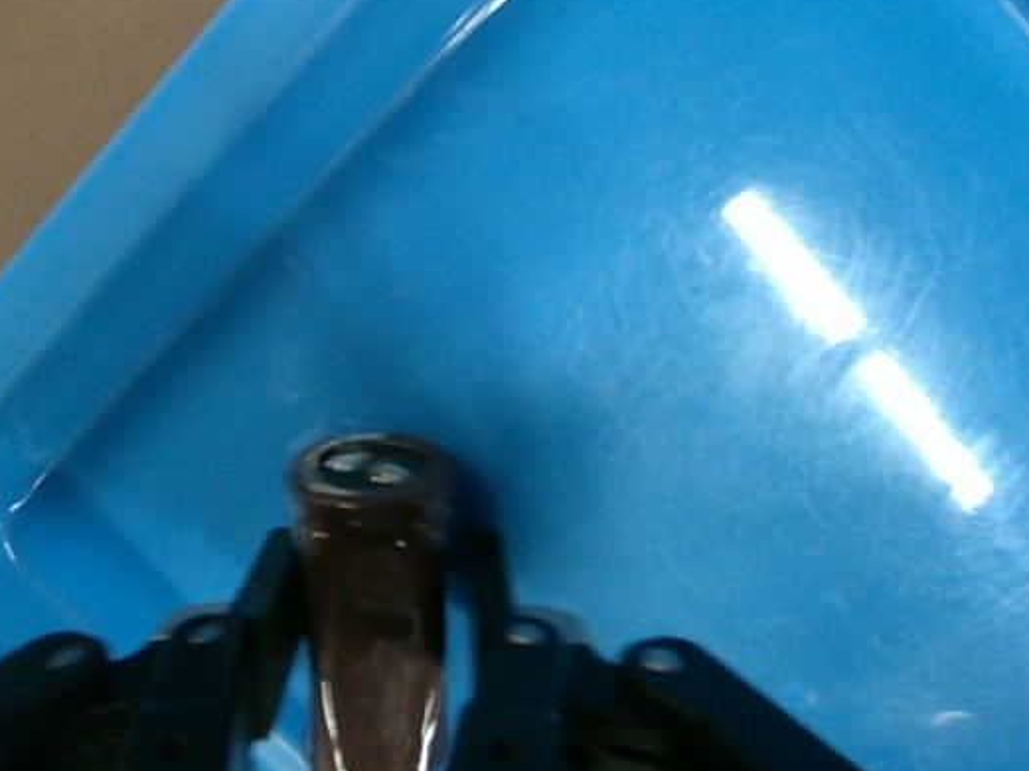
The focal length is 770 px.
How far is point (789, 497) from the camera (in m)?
0.15
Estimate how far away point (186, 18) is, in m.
0.14
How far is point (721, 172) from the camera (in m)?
0.13
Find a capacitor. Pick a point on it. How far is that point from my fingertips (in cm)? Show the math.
Where the fingertips would meet: at (382, 600), depth ~ 16.4 cm
Capacitor: at (372, 590), depth ~ 13.2 cm
Forward = object depth - fingertip depth = 13.2 - 16.4 = -3.2 cm
Right of the fingertips ~ 0.0 cm
Down from the fingertips ~ -1.4 cm
Distance = sqrt(forward**2 + right**2 + down**2) = sqrt((-3.2)**2 + 0.0**2 + (-1.4)**2) = 3.5 cm
